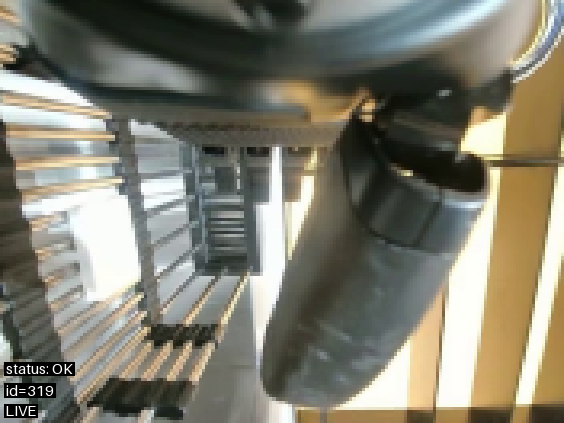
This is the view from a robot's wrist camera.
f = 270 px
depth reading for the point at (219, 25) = 4.1cm
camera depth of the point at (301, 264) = 6.4cm
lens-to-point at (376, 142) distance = 5.3cm
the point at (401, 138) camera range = 5.5cm
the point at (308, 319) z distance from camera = 6.4cm
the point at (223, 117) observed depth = 6.2cm
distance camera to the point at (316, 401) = 7.4cm
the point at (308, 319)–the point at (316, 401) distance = 2.9cm
